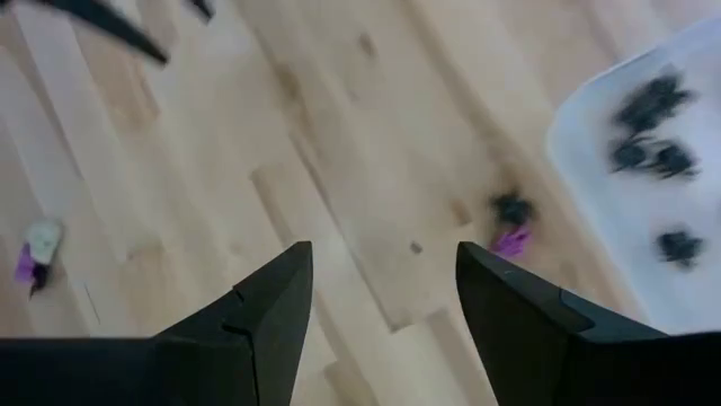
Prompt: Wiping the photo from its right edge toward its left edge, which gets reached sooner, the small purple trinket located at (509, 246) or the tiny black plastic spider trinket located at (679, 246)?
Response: The tiny black plastic spider trinket

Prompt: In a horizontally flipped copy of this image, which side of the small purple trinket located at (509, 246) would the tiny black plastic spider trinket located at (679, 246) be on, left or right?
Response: Left

